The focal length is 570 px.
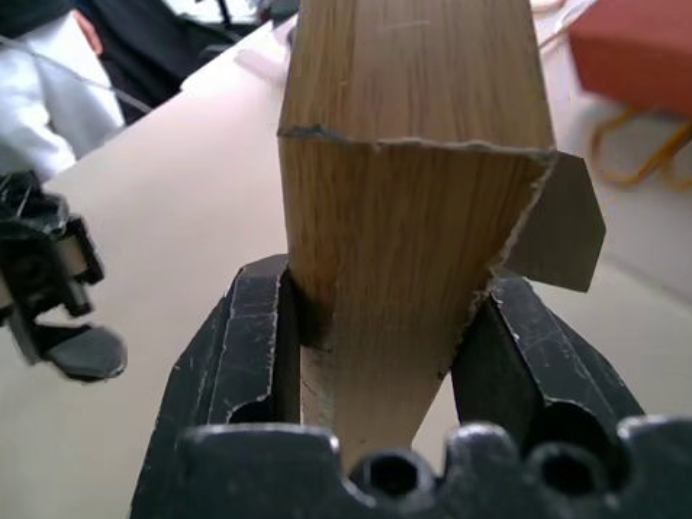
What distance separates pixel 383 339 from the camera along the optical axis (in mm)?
87

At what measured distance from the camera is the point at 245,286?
0.086 metres

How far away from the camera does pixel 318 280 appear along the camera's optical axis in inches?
3.12

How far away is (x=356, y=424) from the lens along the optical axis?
0.121 metres

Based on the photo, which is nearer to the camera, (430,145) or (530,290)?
(430,145)

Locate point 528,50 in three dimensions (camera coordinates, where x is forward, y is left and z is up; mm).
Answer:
(70, -22, 25)

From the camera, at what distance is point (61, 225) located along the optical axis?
0.811 ft

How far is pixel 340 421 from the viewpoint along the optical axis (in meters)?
0.120

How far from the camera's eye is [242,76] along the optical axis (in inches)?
26.59

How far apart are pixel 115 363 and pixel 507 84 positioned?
0.248 metres

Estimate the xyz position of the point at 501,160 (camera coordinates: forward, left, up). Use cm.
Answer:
(6.2, -1.7, 1.1)

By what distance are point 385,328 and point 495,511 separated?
0.116 feet

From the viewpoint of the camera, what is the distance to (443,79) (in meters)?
0.066

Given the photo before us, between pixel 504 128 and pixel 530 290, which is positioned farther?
pixel 530 290

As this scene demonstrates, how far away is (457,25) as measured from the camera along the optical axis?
0.235ft

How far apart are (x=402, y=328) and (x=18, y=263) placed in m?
0.221

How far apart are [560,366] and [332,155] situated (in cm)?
3.7

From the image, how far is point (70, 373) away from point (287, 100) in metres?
0.232

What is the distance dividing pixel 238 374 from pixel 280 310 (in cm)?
1.6

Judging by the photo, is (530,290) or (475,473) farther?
(530,290)

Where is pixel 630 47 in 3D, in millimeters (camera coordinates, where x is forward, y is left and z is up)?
(324, -159, 119)
